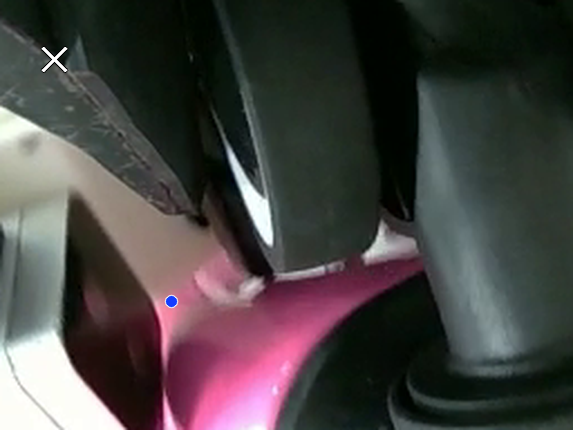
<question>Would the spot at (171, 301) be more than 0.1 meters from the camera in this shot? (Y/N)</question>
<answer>Y.</answer>
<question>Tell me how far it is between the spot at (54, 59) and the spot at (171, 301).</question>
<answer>0.111 meters.</answer>
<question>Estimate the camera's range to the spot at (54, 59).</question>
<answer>0.083 meters.</answer>
